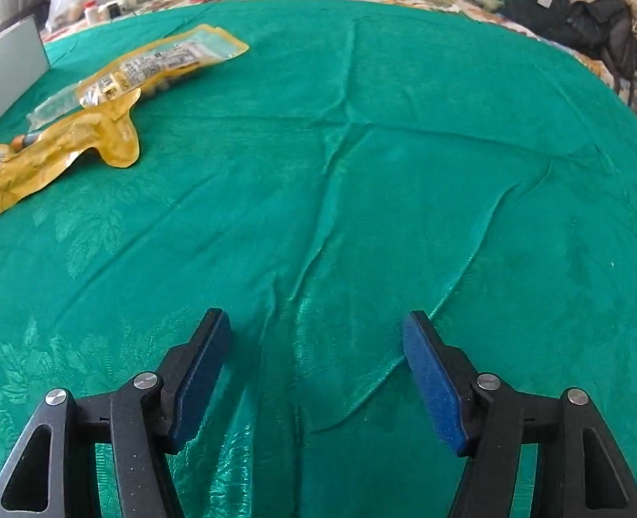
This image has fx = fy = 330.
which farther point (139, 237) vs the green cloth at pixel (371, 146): the green cloth at pixel (371, 146)
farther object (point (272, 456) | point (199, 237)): point (199, 237)
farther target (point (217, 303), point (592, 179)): point (592, 179)
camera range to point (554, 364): 0.114 m
